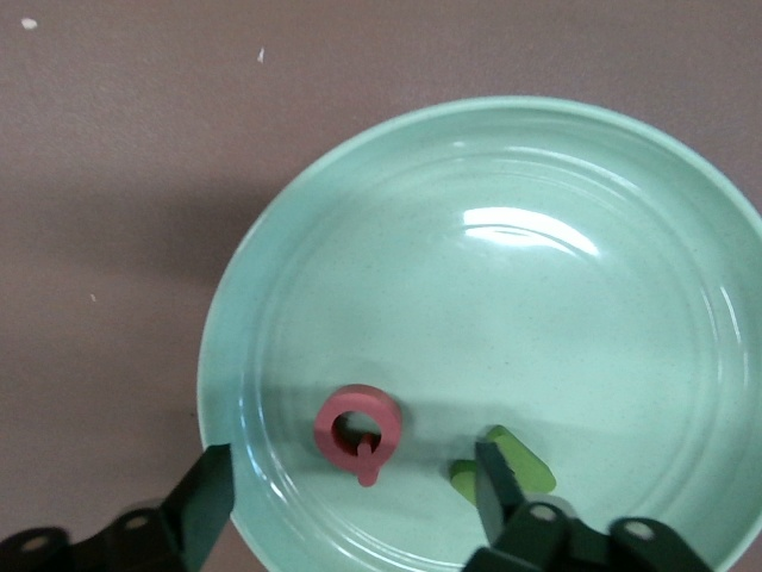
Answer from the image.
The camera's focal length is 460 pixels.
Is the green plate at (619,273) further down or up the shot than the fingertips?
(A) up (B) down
(A) up
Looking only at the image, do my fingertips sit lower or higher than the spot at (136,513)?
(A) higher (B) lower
(A) higher
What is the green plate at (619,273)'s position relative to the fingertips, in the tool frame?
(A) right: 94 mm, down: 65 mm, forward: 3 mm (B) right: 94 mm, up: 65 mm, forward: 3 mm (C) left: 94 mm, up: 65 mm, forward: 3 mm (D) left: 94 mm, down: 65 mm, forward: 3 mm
(B) right: 94 mm, up: 65 mm, forward: 3 mm
